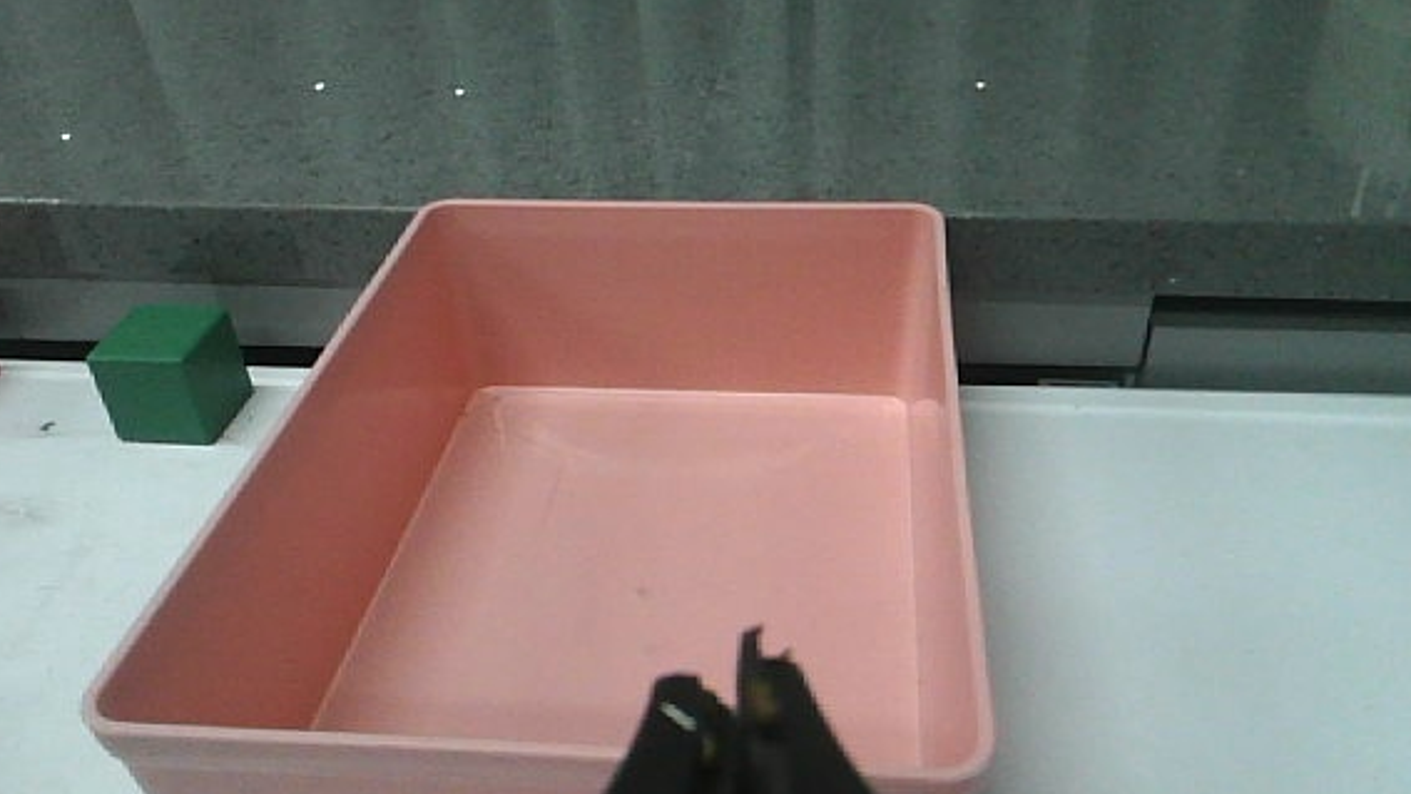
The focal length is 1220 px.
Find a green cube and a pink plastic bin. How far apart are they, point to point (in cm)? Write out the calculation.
Green cube: at (165, 369), depth ≈ 57.3 cm
Pink plastic bin: at (598, 439), depth ≈ 58.1 cm
Offset across the image ≈ 20.3 cm
Depth offset = 58.1 − 57.3 = 0.8 cm
Distance = √(offset across the image² + depth offset²) = √(20.3² + 0.8²) = 20.3 cm
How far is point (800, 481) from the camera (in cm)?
54.9
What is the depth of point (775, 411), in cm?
59.3
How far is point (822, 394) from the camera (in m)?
0.60
